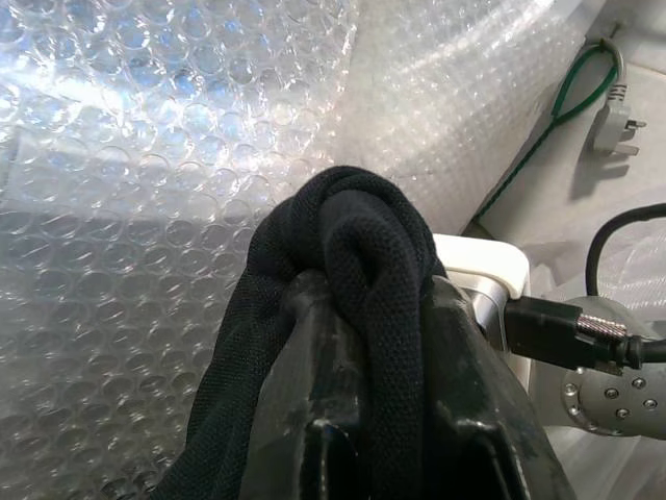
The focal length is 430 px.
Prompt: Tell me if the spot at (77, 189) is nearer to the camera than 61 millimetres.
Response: no

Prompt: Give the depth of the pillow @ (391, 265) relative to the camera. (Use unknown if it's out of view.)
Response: unknown

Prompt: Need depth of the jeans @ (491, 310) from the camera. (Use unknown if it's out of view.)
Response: unknown

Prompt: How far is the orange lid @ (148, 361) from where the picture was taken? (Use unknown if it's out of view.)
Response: unknown

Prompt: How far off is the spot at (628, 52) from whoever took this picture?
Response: around 332 millimetres

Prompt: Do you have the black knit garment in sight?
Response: yes

